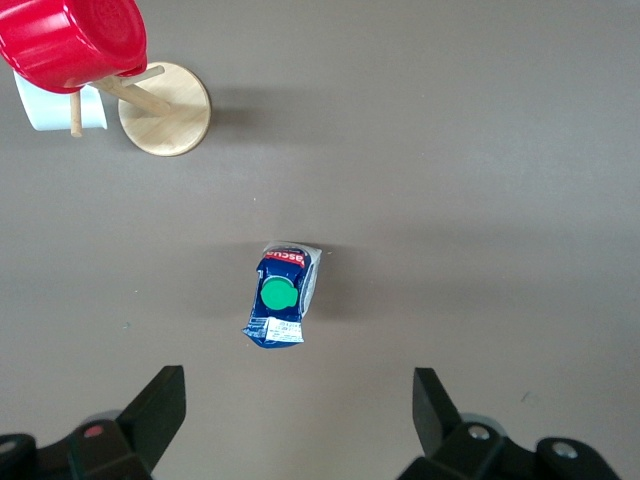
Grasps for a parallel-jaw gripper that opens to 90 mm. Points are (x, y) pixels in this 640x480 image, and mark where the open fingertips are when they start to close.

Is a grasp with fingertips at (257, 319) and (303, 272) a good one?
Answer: No

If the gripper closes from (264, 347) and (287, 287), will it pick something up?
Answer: No

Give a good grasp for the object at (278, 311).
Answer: [[246, 295], [313, 296]]

